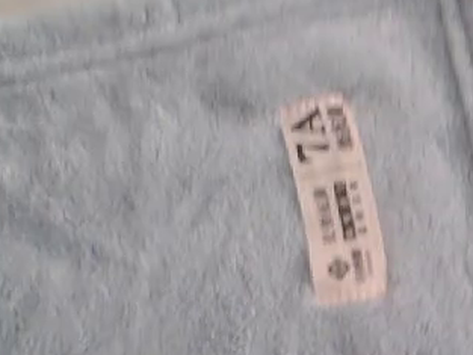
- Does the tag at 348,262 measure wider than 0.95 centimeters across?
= Yes
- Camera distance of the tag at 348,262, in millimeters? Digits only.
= 200
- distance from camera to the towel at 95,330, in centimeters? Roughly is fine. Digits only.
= 20
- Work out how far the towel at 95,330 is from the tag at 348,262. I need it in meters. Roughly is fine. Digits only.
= 0.07
